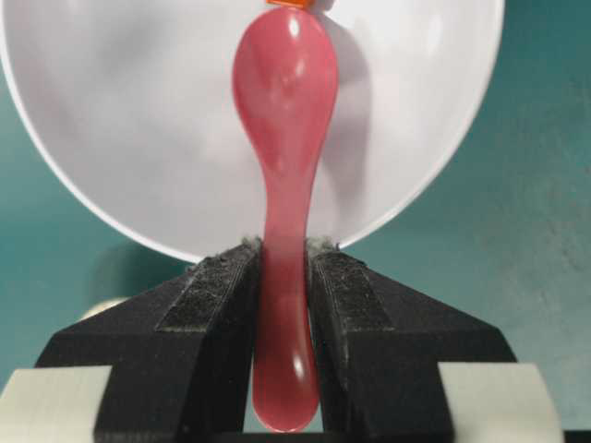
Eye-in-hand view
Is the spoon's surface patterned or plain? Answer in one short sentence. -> It is plain, with a few shiny highlights.
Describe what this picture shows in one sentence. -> A black gripper holds a pink spoon over a white bowl with something orange partly visible at the top edge.
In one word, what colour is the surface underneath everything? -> Teal
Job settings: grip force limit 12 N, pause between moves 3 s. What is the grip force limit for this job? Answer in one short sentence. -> The grip force limit is 12 N.
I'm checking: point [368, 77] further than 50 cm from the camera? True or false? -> False
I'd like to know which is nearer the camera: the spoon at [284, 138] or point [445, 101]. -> spoon at [284, 138]
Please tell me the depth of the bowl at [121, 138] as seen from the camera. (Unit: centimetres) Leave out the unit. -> 21.7
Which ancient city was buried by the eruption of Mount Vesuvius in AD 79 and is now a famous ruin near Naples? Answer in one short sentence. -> The city was Pompeii.
